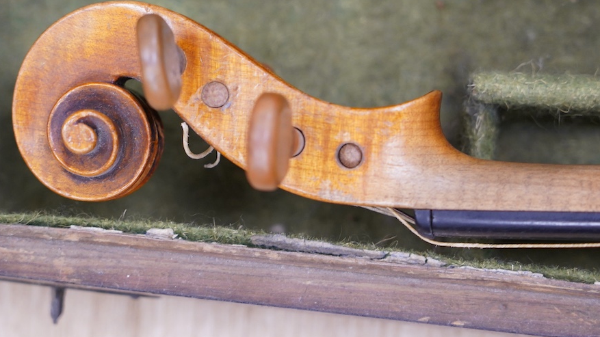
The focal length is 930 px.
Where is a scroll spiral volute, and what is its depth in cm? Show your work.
Pixel: (100, 143)
Opposite edges: (52, 189), (145, 102)
Span in pixels = √((145 - 52)² + (189 - 102)²) = 127 px
Real span ≈ 3.2 cm
Depth = focal length × real span / span in pixels = 930 × 3.2 / 127 = 23.4 cm
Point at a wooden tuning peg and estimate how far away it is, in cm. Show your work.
Pixel: (269, 142)
Opposite edges: (265, 190), (274, 93)
Span in pixels = √((274 - 265)² + (190 - 93)²) = 97 px
Real span ≈ 2.1 cm
Depth = focal length × real span / span in pixels = 930 × 2.1 / 97 = 20.1 cm
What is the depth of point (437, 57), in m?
0.297
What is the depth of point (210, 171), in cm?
30.2
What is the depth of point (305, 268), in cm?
23.8
